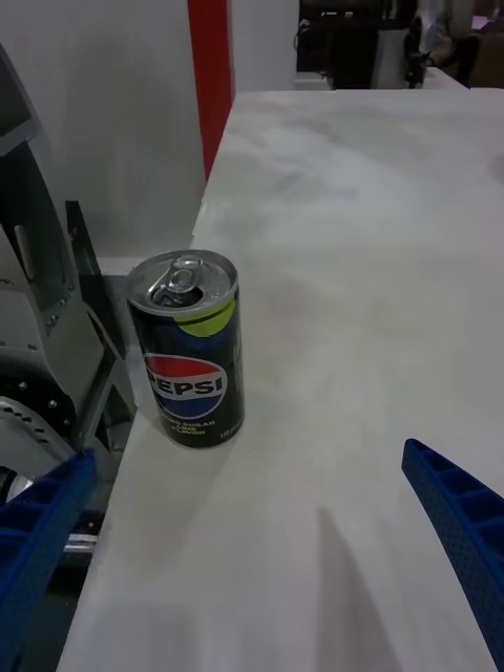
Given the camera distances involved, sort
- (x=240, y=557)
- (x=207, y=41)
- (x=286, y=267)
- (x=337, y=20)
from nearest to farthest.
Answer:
(x=240, y=557), (x=286, y=267), (x=207, y=41), (x=337, y=20)

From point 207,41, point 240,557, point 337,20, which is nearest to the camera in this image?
point 240,557

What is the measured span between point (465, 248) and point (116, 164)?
3.207ft

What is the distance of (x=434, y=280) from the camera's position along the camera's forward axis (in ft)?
1.18

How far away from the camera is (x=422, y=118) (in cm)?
73.1

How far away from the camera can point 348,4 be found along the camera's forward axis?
2210 mm

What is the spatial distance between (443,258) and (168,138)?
0.90 m

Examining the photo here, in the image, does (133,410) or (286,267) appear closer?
(286,267)

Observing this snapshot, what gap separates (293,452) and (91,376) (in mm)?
338

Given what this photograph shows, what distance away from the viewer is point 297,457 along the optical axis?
9.08 inches

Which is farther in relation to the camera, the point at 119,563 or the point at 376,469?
the point at 376,469

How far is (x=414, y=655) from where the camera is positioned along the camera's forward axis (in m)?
0.16

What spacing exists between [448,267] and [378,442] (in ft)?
0.71

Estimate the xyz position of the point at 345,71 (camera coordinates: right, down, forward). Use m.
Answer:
(0.563, -1.533, 2.339)

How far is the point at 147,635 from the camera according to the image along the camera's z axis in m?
0.17

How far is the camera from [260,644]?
165mm

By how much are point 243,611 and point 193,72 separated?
1100mm

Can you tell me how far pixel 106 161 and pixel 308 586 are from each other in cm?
115.6

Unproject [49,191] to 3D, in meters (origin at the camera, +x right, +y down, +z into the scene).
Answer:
(-0.188, -0.140, 0.388)

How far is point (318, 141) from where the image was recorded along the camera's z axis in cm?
64.8

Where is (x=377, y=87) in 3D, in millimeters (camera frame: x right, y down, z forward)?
(736, -1428, 2316)

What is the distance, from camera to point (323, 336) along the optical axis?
0.31 metres
